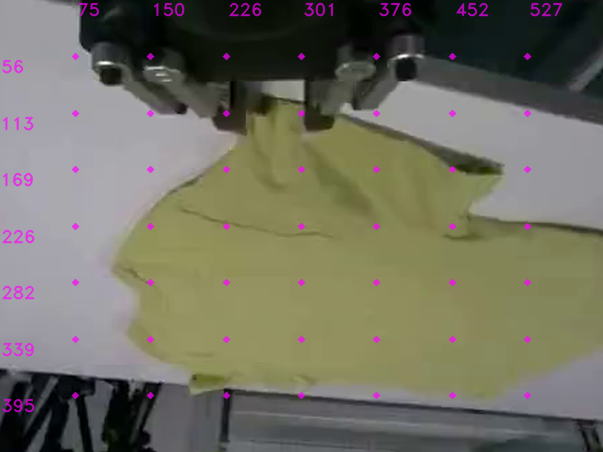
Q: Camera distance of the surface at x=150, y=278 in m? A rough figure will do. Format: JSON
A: {"estimate_m": 0.37}
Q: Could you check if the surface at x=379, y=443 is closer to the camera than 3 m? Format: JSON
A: {"estimate": true}
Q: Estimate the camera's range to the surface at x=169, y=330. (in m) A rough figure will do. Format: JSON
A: {"estimate_m": 0.48}
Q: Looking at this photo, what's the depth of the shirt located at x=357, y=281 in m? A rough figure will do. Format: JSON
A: {"estimate_m": 0.38}
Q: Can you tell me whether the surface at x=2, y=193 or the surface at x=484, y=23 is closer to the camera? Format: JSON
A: {"estimate": "surface at x=2, y=193"}
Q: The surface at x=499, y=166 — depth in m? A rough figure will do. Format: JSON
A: {"estimate_m": 0.26}
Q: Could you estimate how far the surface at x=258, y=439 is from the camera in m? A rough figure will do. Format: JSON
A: {"estimate_m": 1.34}
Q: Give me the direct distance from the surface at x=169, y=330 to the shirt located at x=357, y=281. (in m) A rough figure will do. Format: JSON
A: {"estimate_m": 0.22}
